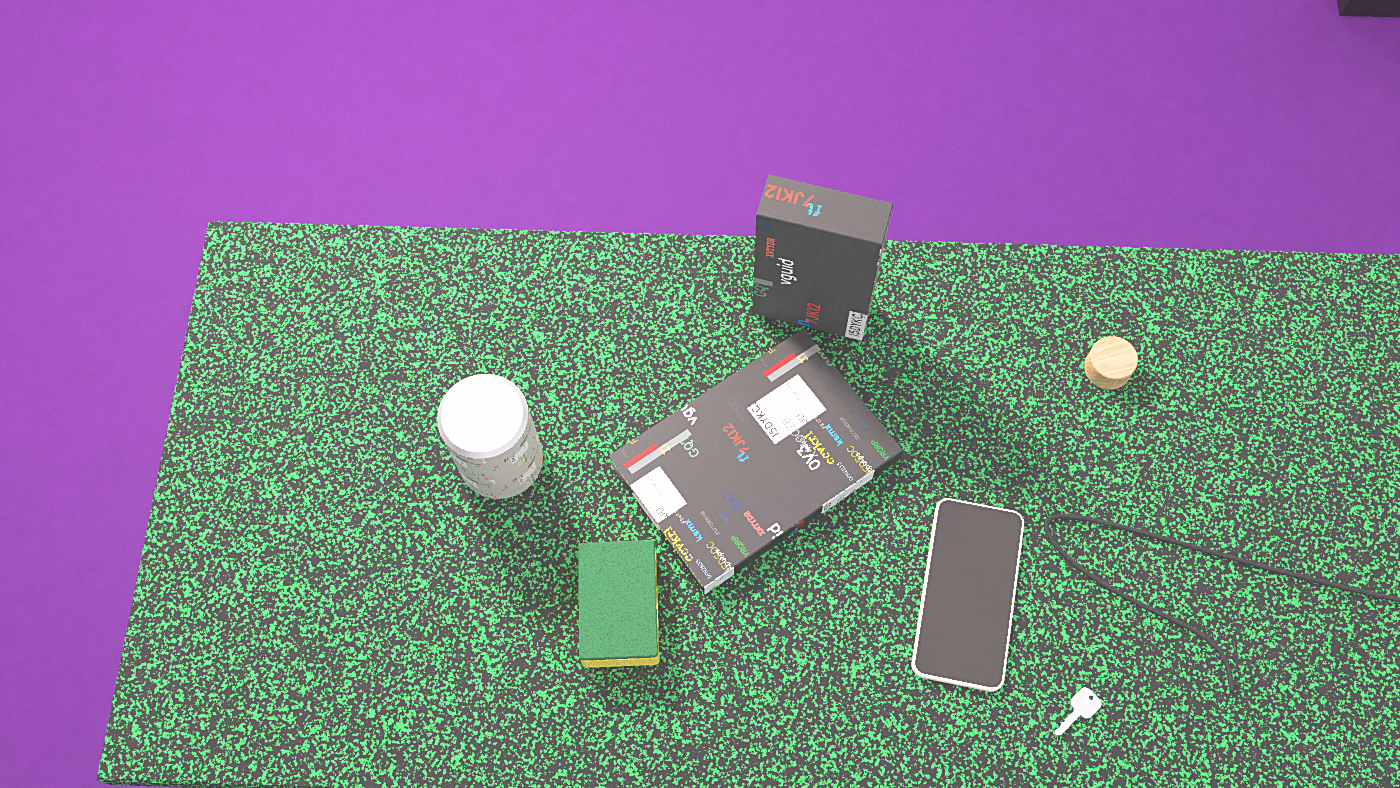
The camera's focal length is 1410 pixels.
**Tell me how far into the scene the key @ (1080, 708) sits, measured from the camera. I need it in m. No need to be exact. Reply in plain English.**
The depth at the key @ (1080, 708) is 1.1 metres.

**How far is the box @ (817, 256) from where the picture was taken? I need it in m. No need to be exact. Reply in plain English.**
Measured from the camera, the box @ (817, 256) is 1.2 metres away.

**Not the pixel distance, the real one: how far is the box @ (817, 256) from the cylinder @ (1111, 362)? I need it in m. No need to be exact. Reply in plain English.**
A string stretched from the box @ (817, 256) to the cylinder @ (1111, 362) would measure 0.3 metres.

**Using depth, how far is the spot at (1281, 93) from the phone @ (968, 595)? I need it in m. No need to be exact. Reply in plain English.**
Taking depth into account, the spot at (1281, 93) and the phone @ (968, 595) are 1.4 metres apart.

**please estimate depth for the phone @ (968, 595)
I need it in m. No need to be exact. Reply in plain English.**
The photo places the phone @ (968, 595) at a depth of 1.2 metres.

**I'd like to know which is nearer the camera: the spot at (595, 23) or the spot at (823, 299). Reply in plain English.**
In this photo, of the spot at (595, 23) and the spot at (823, 299), the one closer to the camera is the spot at (823, 299).

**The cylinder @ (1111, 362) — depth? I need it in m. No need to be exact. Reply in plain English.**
The distance from the camera to the cylinder @ (1111, 362) is 1.2 metres.

